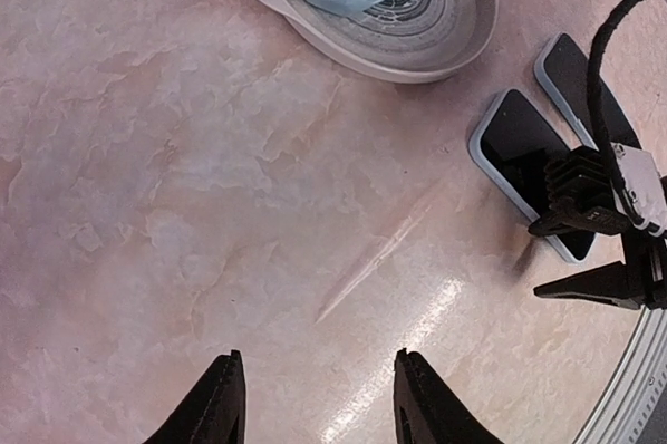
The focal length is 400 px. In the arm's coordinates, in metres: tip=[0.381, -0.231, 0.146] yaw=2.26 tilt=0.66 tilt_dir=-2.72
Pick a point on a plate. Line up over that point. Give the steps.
Plate: pixel (463, 26)
Spot straight below the gripper: (271, 303)
Gap right in the picture ≈ 0.147 m
Gap up in the picture ≈ 0.197 m
Picture right, in the arm's axes = (cos(yaw), sin(yaw)) = (cos(2.26), sin(2.26)) = (-0.636, 0.772)
Picture up, in the arm's axes = (-sin(yaw), cos(yaw)) = (-0.772, -0.636)
Move = gap right × picture right + gap up × picture up = 0.147 × (-0.636, 0.772) + 0.197 × (-0.772, -0.636) = (-0.246, -0.012) m
New position = tip + move = (0.381, -0.231) + (-0.246, -0.012) = (0.135, -0.243) m
Distance to move = √((-0.246)² + (-0.012)²) = 0.246 m
Lined up to begin with (within 0.02 m)? 0.246 ≥ 0.02, so no
